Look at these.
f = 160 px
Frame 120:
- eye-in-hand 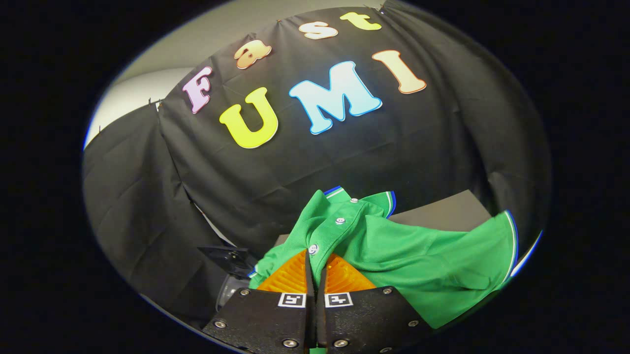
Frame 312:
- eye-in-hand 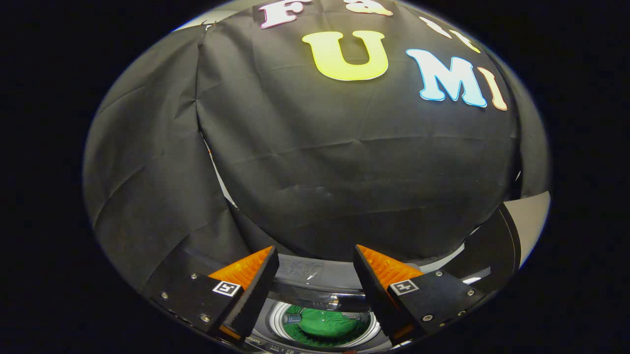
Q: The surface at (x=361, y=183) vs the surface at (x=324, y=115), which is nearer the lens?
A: I'd say the surface at (x=324, y=115).
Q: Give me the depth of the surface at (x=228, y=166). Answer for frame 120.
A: It's roughly 31.7 in from the lens.
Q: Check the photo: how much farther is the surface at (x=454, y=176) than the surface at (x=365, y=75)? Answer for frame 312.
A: Roughly 4.1 in.
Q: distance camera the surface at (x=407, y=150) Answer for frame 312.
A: Estimated at 20.6 in.
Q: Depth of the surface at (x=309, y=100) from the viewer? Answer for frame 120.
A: About 25.8 in.
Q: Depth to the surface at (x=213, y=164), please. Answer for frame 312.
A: It's 20.5 in away.
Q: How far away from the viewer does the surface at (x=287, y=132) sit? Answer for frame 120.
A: 29.0 in.
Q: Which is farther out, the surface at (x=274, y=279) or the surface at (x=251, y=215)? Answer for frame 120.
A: The surface at (x=251, y=215) is more distant.
